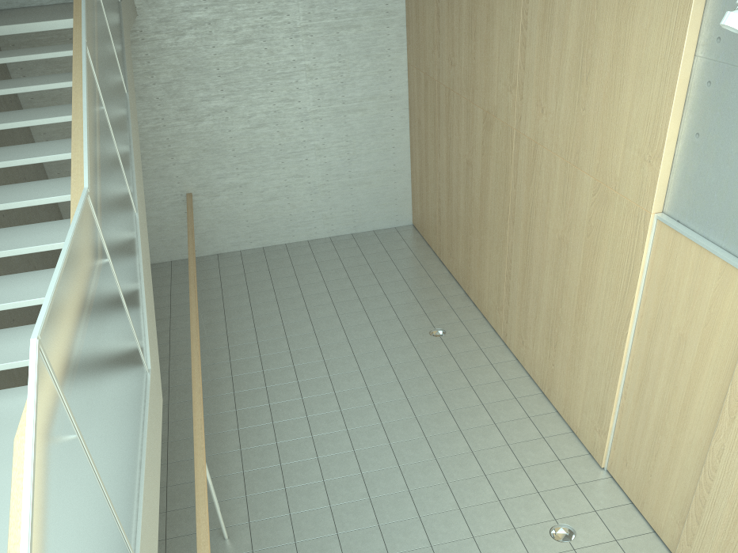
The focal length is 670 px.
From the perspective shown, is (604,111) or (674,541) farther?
(604,111)

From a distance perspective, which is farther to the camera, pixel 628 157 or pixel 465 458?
pixel 465 458

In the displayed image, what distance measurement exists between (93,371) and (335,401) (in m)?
3.88

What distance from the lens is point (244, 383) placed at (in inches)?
270

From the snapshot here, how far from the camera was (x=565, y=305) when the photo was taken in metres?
5.68

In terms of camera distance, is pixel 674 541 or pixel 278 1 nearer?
pixel 674 541

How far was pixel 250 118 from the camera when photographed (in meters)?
9.55

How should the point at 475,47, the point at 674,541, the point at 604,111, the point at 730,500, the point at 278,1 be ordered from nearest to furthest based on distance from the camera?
the point at 730,500 < the point at 674,541 < the point at 604,111 < the point at 475,47 < the point at 278,1

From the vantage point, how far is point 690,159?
415cm

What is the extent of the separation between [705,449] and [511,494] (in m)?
1.56

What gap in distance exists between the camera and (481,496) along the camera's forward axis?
5037 millimetres

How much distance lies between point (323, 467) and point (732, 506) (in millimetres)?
3109

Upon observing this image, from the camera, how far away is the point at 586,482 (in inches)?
201

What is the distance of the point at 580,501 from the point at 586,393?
0.92 m

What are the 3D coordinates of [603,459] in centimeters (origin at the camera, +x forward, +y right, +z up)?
(519, 188, -141)

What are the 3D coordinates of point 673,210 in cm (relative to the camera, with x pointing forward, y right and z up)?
(432, 183, 37)

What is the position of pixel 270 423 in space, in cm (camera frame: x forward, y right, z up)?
(616, -92, -132)

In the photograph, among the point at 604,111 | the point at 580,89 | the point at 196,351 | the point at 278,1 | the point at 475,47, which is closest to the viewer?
the point at 604,111

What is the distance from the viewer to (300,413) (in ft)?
20.6

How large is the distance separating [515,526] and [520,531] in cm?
6

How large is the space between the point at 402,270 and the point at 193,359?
4.00 metres

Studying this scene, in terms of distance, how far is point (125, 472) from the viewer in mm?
2769

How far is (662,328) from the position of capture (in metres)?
4.39
